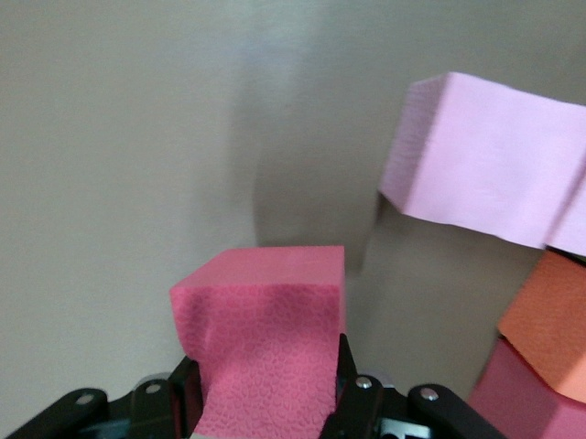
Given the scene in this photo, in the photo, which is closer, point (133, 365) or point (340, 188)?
point (340, 188)

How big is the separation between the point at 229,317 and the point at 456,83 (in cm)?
12.1

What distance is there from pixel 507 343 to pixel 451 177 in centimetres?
14.1

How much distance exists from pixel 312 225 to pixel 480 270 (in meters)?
0.10

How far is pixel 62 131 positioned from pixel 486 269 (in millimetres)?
263

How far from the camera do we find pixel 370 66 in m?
0.19

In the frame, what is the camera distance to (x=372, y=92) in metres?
0.19

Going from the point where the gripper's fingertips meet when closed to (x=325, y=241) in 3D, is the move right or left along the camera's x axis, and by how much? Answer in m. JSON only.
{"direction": "right", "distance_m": 0.029}

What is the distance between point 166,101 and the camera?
0.20m

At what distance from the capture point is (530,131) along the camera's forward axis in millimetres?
138

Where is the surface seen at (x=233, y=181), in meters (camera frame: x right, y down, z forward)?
(-0.036, -0.023, 0.208)

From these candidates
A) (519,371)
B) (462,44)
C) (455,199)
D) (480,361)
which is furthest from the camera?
(480,361)

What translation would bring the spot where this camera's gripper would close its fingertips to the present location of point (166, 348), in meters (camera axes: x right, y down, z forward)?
(-0.078, 0.028, 0.078)

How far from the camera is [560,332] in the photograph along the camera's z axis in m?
0.18

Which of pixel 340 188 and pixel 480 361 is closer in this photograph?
pixel 340 188

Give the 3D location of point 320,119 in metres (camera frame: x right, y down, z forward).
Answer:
(0.014, -0.057, 0.197)

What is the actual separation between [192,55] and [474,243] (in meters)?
0.19

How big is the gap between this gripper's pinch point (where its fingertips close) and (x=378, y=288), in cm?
8.4

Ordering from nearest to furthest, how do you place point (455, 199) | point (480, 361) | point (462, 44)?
point (455, 199) < point (462, 44) < point (480, 361)

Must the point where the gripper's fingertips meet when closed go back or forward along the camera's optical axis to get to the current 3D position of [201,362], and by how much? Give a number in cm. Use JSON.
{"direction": "back", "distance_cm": 3.3}

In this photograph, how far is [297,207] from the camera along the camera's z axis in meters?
0.21

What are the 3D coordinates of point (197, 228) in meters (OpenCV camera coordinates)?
(-0.060, 0.004, 0.217)

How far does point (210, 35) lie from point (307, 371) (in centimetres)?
17.1

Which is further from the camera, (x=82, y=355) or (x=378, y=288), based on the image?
(x=82, y=355)

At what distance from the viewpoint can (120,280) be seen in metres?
0.23

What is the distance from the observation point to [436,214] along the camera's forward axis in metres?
0.15

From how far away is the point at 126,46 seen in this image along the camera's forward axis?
0.618 ft
